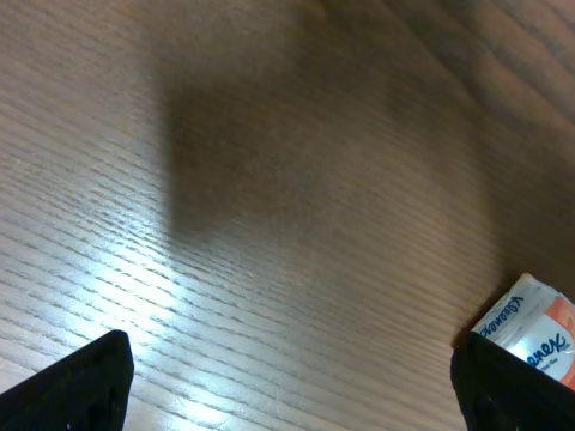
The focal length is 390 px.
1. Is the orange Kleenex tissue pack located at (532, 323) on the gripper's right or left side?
Right.
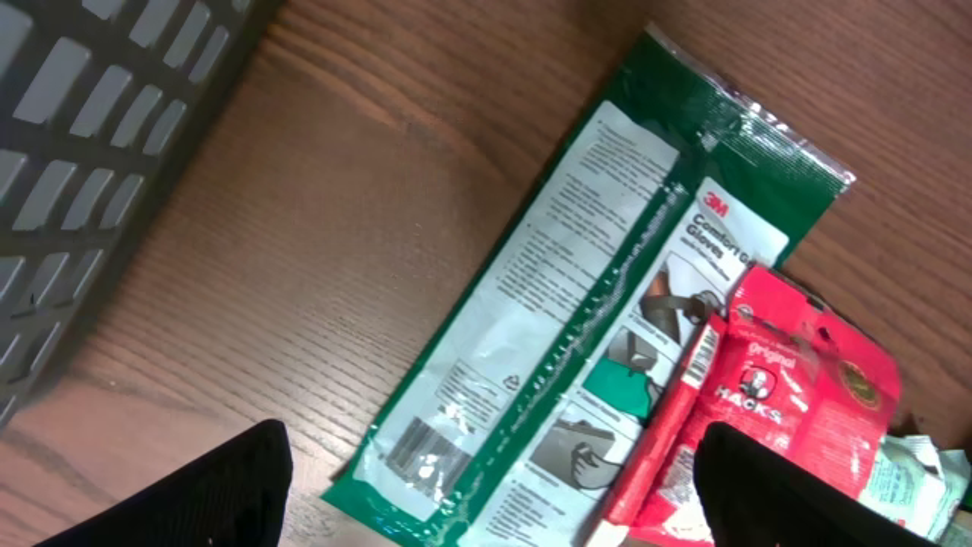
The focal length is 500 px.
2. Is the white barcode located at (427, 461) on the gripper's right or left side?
Left.
